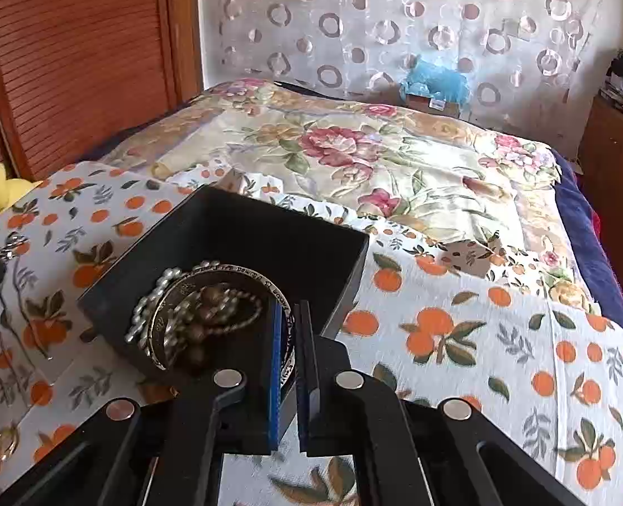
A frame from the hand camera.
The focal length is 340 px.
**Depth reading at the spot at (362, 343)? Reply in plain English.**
The spot at (362, 343) sits 8.6 inches from the camera.

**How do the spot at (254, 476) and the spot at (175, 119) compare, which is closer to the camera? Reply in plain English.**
When the spot at (254, 476) and the spot at (175, 119) are compared by distance to the camera, the closer is the spot at (254, 476).

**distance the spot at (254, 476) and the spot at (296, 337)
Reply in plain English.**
In the real scene, the spot at (254, 476) and the spot at (296, 337) are separated by 4.4 inches, point to point.

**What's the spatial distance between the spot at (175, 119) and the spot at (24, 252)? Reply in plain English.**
The direct distance between the spot at (175, 119) and the spot at (24, 252) works out to 35.3 inches.

